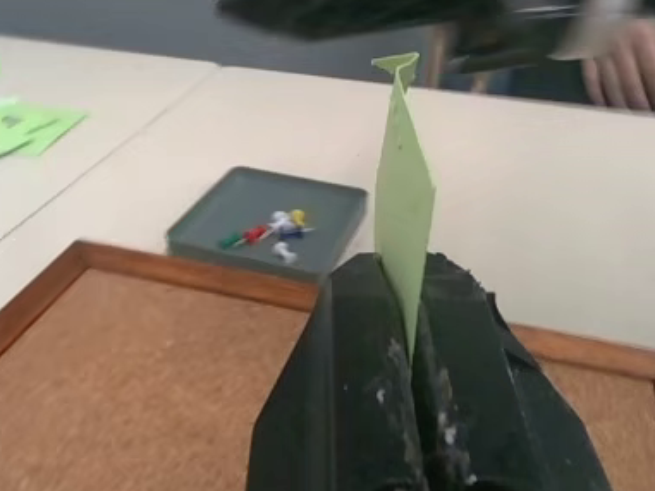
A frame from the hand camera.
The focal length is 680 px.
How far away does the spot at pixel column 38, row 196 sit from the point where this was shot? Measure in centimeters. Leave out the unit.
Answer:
42.2
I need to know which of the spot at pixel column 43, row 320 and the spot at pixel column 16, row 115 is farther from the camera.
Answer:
spot at pixel column 16, row 115
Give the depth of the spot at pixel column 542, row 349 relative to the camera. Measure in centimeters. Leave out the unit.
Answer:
28.4
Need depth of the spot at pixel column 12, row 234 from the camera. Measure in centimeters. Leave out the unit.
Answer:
38.4
